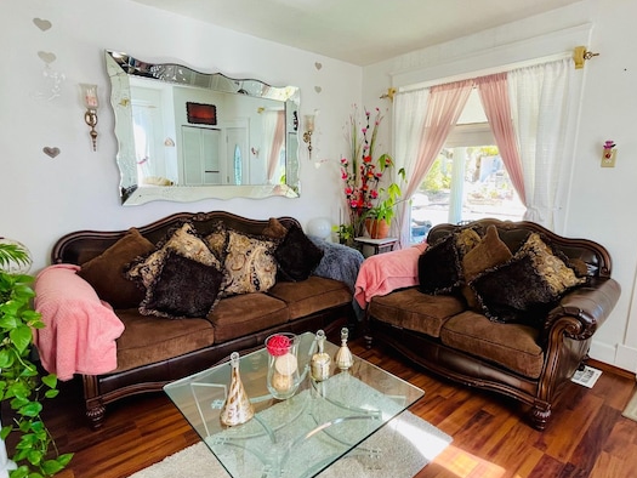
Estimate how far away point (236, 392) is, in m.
1.695
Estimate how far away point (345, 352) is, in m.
2.148
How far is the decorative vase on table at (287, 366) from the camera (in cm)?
183.1
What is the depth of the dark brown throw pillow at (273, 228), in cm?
354.2
